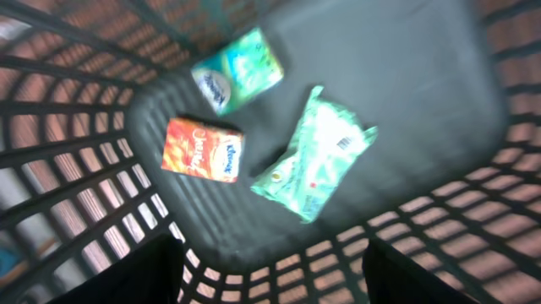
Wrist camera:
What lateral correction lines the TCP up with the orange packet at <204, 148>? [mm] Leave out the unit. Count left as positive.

64

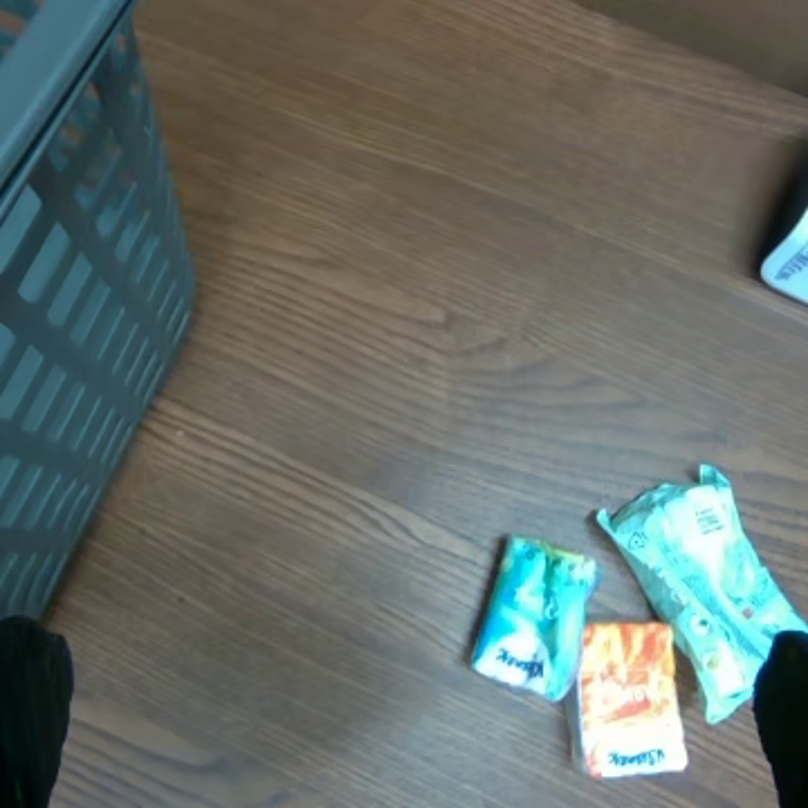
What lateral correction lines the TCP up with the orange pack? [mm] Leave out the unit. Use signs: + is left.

-116

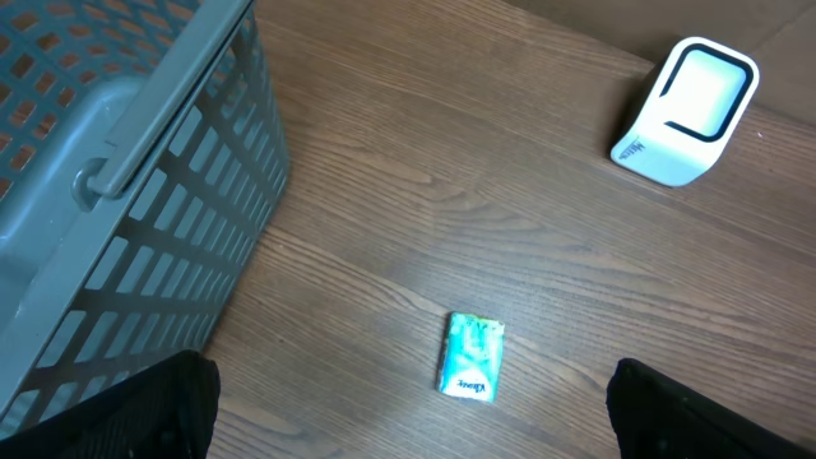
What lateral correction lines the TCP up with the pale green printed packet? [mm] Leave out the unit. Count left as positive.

-61

